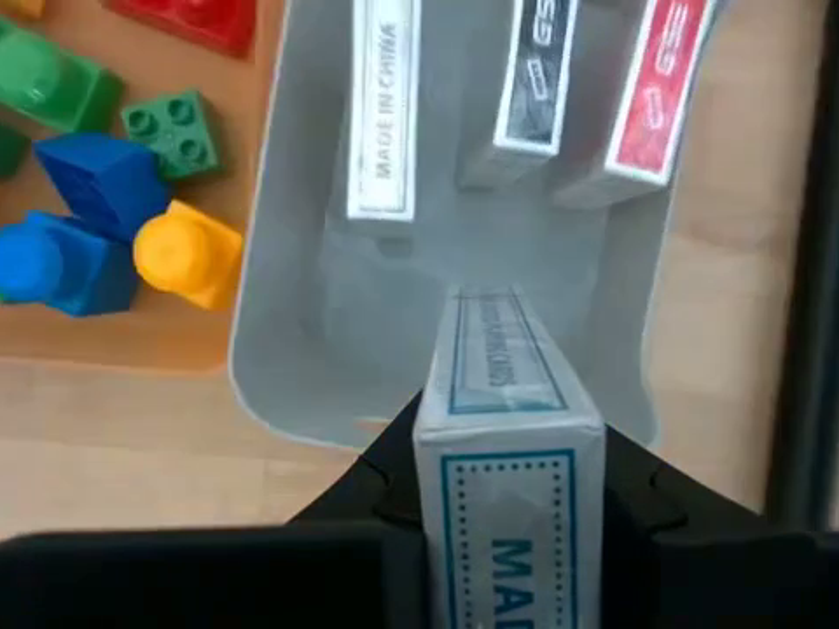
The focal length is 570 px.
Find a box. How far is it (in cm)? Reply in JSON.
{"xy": [509, 428], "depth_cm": 5.6}
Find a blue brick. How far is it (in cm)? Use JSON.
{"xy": [58, 268], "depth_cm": 19.8}
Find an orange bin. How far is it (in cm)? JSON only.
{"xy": [166, 338], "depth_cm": 24.7}
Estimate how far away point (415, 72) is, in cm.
15.9
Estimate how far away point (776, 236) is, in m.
0.262
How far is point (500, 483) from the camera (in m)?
0.057
